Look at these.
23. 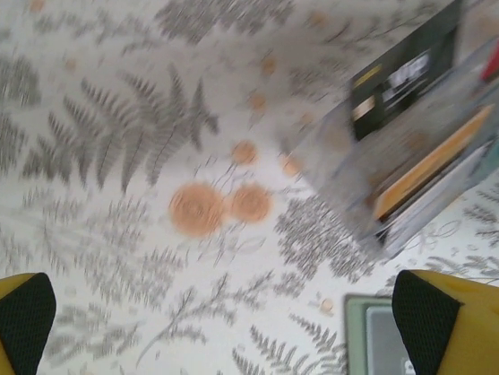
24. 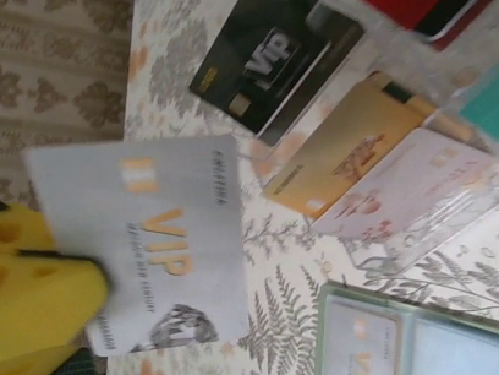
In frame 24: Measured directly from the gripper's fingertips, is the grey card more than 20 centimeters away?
nope

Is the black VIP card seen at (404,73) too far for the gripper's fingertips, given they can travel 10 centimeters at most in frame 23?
yep

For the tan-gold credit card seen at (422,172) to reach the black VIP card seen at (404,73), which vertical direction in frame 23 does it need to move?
up

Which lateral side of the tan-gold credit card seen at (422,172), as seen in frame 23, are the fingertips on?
left

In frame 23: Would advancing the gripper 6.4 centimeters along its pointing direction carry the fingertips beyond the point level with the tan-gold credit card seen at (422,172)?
nope

